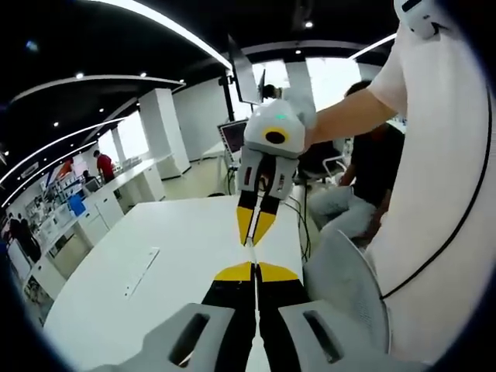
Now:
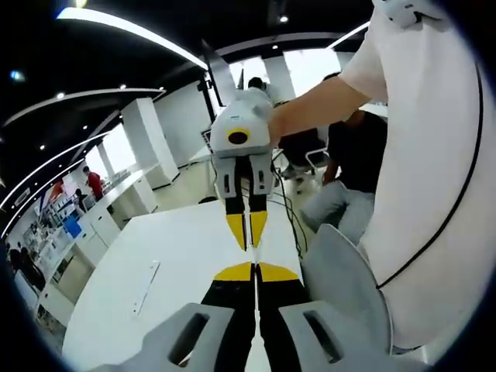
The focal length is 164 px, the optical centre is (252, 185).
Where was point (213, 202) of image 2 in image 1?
[222, 197]
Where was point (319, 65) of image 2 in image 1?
[341, 74]
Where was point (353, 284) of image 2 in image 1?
[355, 293]
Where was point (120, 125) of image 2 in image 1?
[136, 112]
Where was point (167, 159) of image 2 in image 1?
[179, 151]
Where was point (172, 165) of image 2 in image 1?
[184, 158]
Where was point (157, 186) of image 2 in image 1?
[167, 177]
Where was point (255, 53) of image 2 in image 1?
[278, 56]
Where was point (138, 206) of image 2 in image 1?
[145, 193]
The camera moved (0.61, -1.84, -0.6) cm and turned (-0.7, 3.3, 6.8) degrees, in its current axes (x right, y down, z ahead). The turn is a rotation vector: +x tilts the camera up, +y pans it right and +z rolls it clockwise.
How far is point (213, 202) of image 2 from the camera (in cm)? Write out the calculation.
Match in image 1: (222, 197)
Lens distortion: small
With the camera's turn undone = (222, 197) rotated by (0.7, -3.3, -6.8) degrees = (214, 199)
Disparity in y = 199 - 202 = -3 px, too small to triangulate
Estimated depth ≈ 93.1 cm
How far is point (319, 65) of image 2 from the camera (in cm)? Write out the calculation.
Match in image 1: (341, 74)
Lens distortion: too large to triangulate
Estimated depth ≈ 336.8 cm
